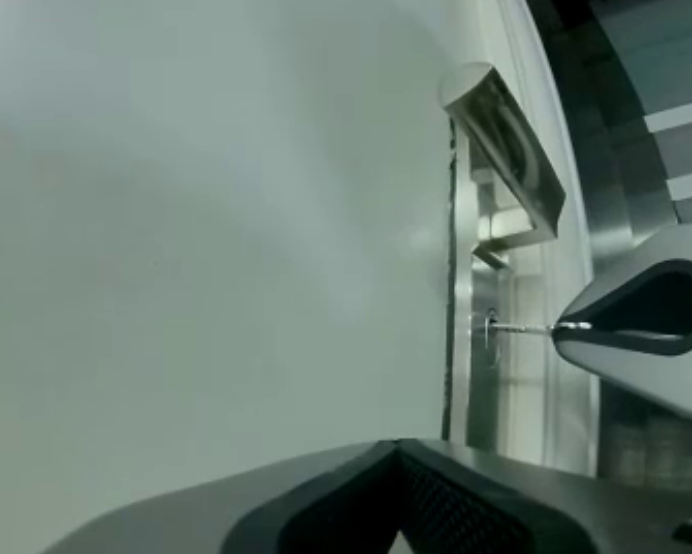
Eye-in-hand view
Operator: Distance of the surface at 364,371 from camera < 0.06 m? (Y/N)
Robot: N
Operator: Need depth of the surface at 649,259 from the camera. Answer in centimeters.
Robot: 11.5 cm
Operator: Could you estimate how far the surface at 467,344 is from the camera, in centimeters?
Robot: 16.9 cm
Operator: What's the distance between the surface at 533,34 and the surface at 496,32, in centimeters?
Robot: 13.1 cm
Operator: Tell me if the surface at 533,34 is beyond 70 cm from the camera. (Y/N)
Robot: N
